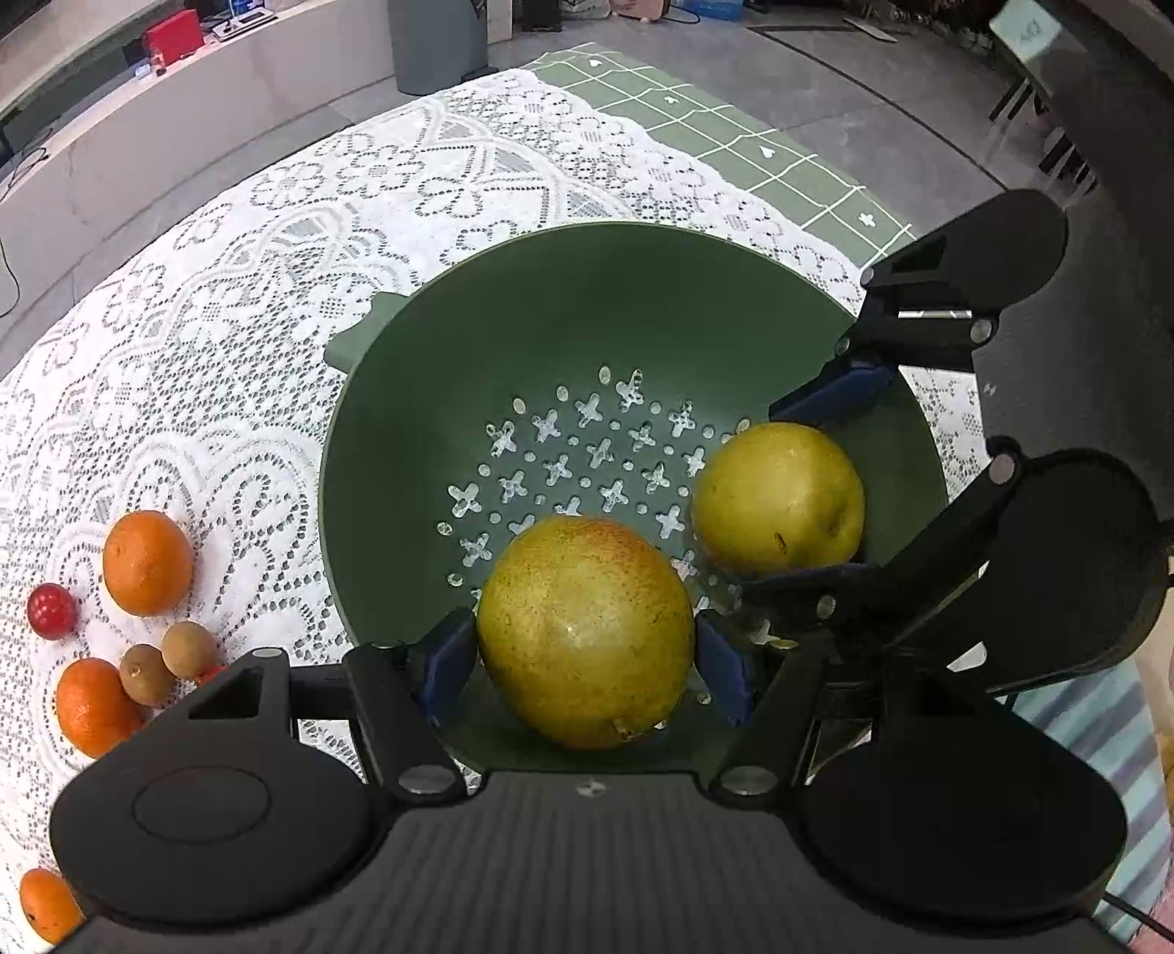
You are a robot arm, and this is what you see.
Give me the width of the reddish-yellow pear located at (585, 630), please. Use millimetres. 56 mm
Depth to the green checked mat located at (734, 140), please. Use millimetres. 365 mm
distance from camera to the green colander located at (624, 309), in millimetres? 218 mm
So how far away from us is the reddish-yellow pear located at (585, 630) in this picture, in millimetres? 127 mm
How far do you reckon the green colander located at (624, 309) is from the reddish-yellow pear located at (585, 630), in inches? 5.6 in
